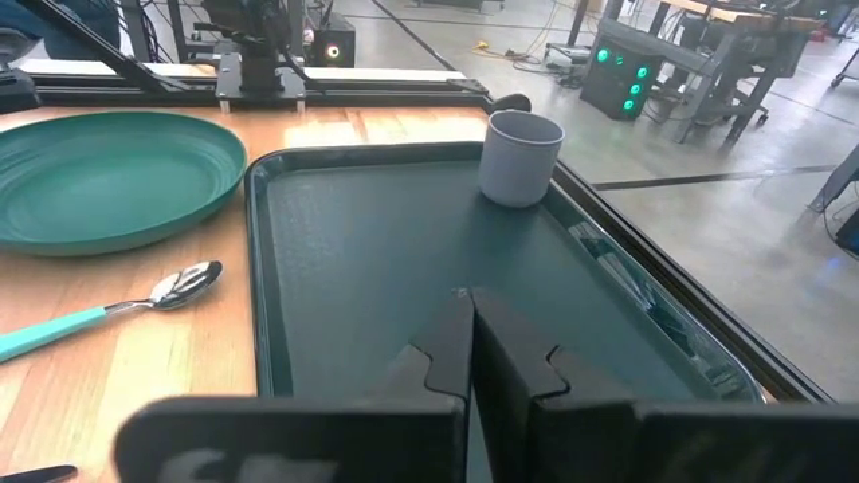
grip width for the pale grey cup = 8.1 cm
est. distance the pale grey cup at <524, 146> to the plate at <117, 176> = 44.4 cm
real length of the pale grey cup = 11.5 cm
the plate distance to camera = 46.3 cm
